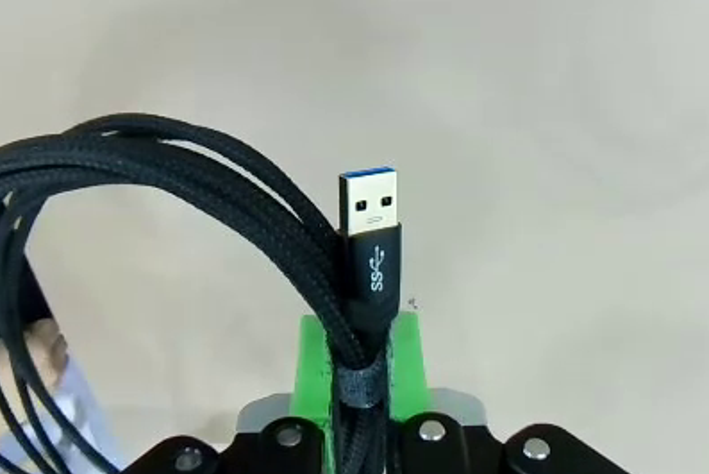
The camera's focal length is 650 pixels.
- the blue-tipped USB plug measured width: 1.2 cm
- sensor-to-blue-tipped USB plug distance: 13.0 cm
